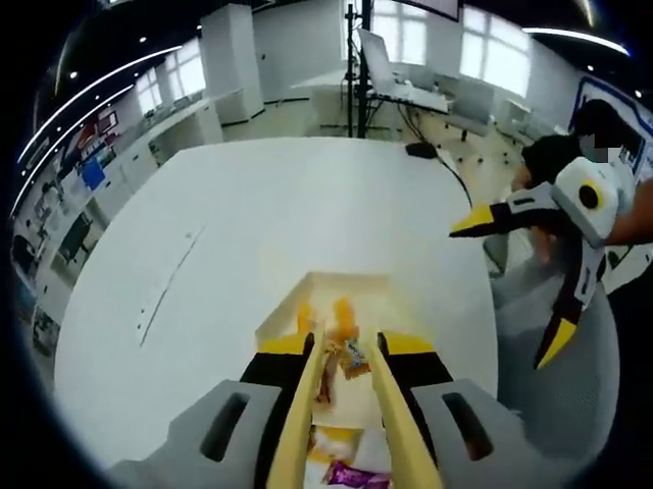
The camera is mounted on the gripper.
So which is further, point (238, 239) or point (352, 83)?
point (352, 83)
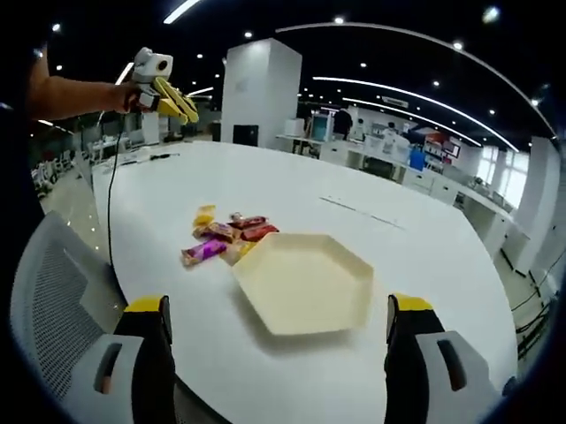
So which is further, point (412, 294) or point (275, 82)?
point (275, 82)
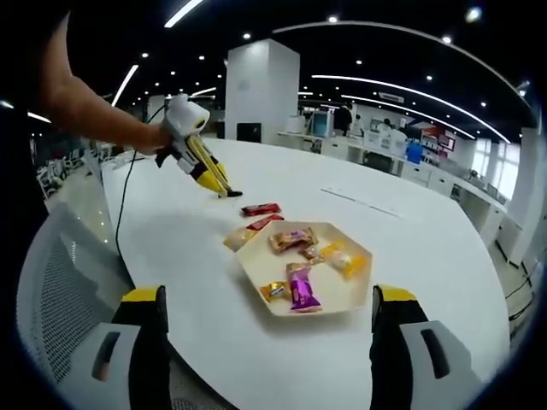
So which is further, point (300, 348) or point (225, 307)?
point (225, 307)
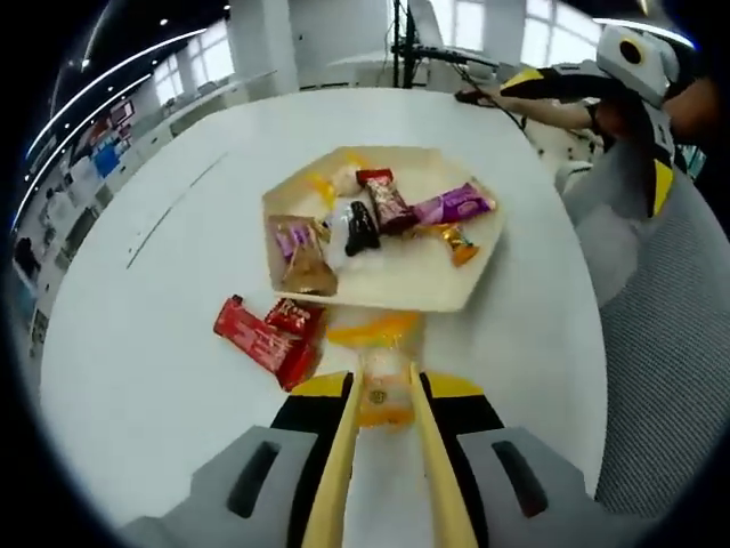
So which is further, point (540, 134) or point (418, 270)?
point (540, 134)
